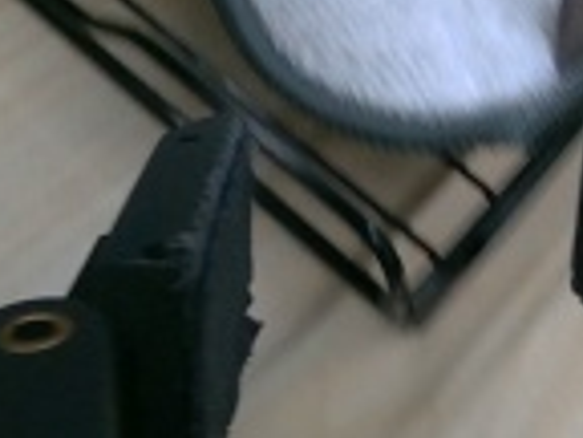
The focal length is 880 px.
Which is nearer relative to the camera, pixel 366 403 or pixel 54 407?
pixel 54 407

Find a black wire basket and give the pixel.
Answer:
[95,30]

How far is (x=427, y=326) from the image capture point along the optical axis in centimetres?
18.6

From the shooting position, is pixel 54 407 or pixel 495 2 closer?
pixel 54 407

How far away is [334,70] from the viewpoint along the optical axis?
167mm

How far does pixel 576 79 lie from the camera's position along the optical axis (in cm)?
17.1

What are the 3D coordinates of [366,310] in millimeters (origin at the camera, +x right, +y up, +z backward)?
(16, -19, -186)

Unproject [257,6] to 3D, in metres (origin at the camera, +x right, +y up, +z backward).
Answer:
(-0.007, 0.043, -0.172)

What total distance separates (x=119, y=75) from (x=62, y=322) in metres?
0.140

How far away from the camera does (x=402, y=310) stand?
7.30 inches

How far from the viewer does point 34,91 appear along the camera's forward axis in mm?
199

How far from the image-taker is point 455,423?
0.582 ft

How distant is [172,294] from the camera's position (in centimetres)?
7.1

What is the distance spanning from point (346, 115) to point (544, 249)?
2.44 inches

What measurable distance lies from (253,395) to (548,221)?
0.079 meters

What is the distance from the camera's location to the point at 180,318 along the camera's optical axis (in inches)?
2.81

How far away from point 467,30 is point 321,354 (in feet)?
0.235
